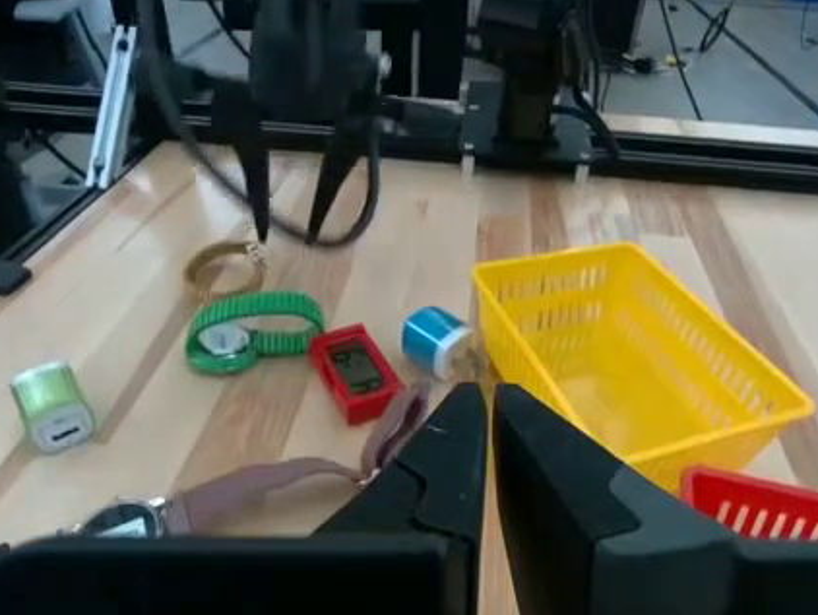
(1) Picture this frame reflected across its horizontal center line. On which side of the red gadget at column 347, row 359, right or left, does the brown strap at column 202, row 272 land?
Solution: left
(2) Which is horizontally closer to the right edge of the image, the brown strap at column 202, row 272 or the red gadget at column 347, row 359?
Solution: the red gadget
